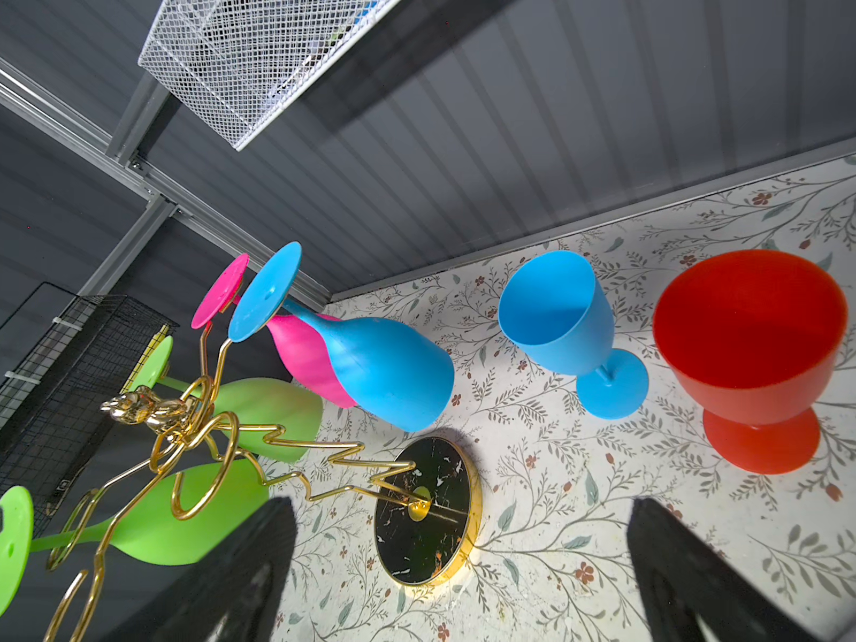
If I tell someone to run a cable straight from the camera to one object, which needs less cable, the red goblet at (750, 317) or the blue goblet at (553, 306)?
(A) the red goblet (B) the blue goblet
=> (A)
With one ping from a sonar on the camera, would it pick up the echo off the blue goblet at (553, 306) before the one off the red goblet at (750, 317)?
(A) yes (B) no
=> (B)
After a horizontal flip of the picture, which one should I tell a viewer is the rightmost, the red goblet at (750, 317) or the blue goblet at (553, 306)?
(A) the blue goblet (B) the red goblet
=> (A)
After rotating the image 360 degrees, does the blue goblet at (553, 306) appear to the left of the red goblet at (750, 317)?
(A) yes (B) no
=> (A)
